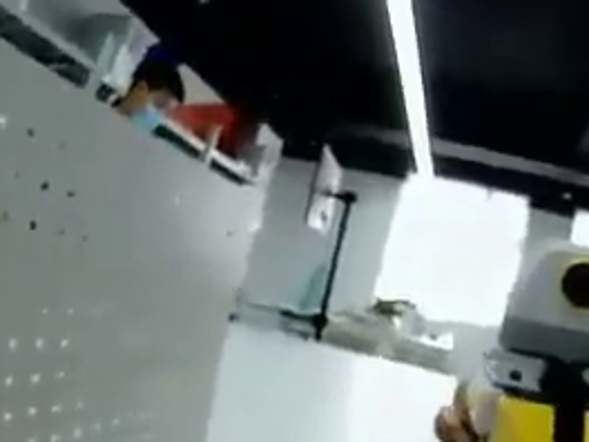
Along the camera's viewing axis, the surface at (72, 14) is 269.7 centimeters out.
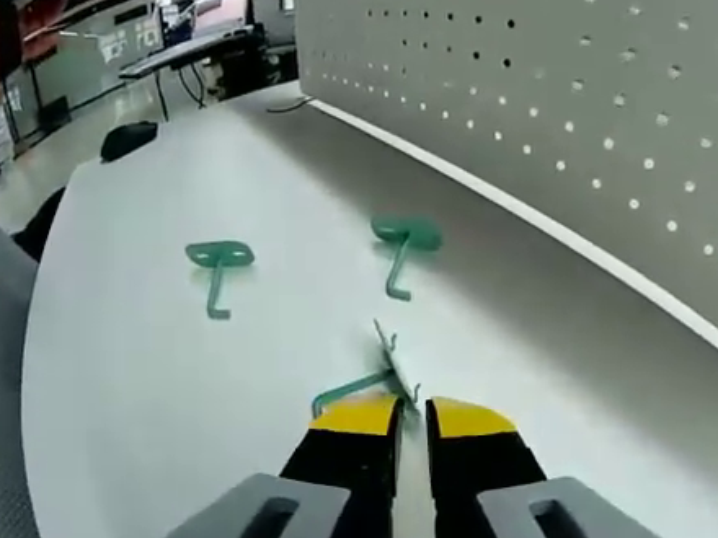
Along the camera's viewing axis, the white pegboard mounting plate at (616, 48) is 10.6 centimeters out.
